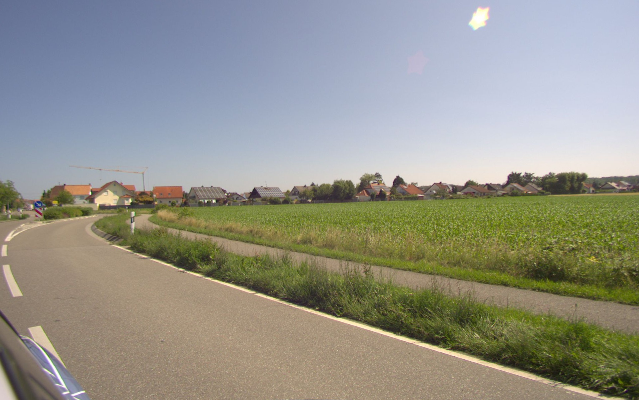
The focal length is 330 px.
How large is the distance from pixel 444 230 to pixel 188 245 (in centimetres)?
1381

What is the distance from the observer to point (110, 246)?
39.5ft

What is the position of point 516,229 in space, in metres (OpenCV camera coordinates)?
(10.72, 1.59, 17.62)

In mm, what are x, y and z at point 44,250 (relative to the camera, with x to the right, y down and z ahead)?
(-8916, 1640, 10959)

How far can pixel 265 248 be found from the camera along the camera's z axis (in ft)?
38.5

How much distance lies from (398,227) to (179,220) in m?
15.1

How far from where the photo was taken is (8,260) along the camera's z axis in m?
8.81

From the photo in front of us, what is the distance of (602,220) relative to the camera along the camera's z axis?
21611 millimetres

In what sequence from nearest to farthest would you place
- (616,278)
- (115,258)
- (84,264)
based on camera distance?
1. (616,278)
2. (84,264)
3. (115,258)

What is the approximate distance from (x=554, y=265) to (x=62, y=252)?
13.4 metres

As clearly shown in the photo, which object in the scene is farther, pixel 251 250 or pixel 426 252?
pixel 251 250

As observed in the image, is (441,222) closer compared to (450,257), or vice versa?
(450,257)

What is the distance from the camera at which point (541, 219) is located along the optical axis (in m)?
22.8

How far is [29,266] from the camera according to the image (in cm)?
799

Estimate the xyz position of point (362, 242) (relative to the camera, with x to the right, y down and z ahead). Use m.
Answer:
(1.57, 1.40, 10.95)

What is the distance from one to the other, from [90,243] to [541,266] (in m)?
15.3

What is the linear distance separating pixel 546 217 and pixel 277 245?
2197 cm

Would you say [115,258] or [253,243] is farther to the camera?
[253,243]

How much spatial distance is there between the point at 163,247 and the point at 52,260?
2716mm

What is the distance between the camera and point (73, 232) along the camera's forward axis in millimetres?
17576

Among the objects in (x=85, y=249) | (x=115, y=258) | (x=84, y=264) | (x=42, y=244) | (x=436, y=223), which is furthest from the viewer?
(x=436, y=223)

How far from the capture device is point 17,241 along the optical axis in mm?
13573

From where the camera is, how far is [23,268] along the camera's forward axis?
7.68 m
